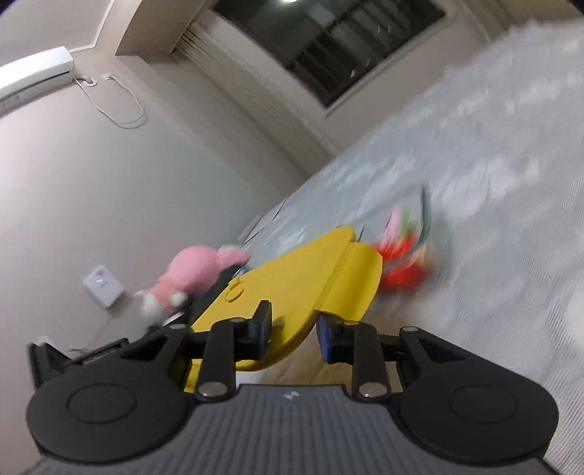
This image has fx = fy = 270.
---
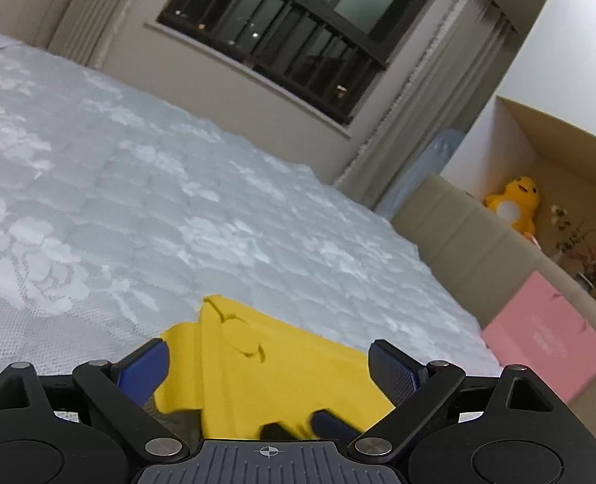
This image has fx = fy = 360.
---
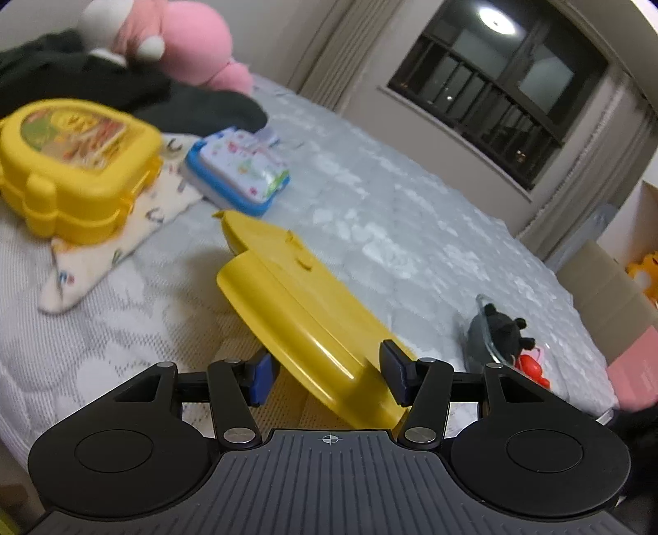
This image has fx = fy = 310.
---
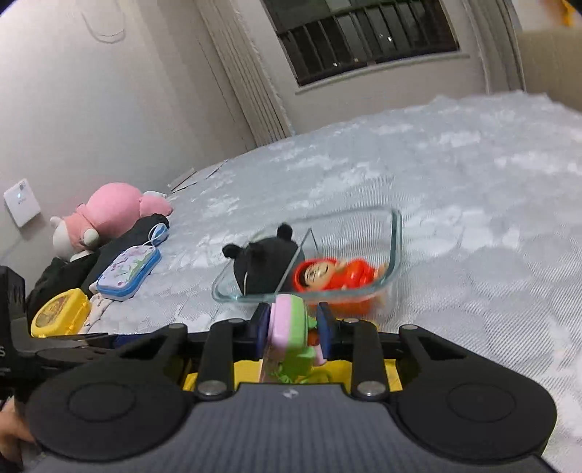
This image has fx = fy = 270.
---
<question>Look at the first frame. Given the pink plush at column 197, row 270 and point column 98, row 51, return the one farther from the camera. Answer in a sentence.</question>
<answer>Between the pink plush at column 197, row 270 and point column 98, row 51, the more distant from the lens is point column 98, row 51.</answer>
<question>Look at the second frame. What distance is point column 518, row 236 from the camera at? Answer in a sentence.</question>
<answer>The camera sees point column 518, row 236 at a depth of 4 feet.</answer>
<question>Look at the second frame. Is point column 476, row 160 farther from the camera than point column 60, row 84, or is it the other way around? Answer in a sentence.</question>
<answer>When point column 476, row 160 and point column 60, row 84 are compared by camera distance, the farther is point column 476, row 160.</answer>
